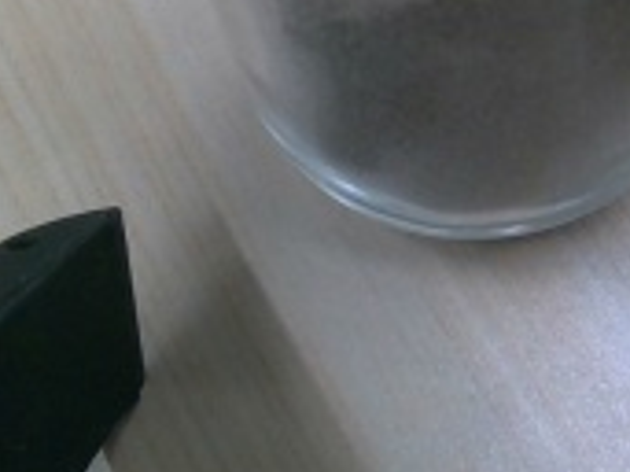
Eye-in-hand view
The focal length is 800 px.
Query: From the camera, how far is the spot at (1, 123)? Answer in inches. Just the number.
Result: 6.0
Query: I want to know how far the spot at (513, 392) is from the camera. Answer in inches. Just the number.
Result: 4.7
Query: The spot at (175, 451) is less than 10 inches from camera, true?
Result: yes
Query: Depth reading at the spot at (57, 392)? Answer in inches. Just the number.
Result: 3.3
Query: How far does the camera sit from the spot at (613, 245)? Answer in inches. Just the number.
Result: 4.9
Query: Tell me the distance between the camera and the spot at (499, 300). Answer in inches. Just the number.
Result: 4.9
